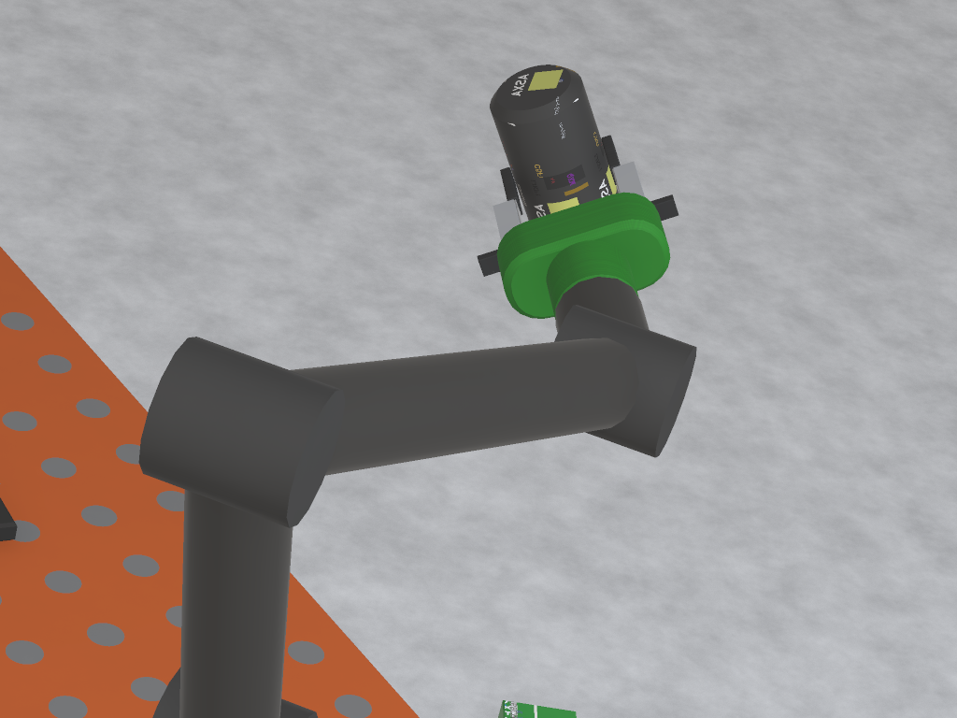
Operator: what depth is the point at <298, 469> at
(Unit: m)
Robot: 1.52
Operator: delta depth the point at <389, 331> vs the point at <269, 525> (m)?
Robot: 2.31
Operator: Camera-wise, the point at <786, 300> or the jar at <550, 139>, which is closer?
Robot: jar at <550, 139>
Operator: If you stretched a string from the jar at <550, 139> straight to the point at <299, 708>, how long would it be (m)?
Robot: 0.48
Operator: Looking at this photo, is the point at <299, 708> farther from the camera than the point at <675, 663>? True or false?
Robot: False.
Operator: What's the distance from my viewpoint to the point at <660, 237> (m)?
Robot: 2.02
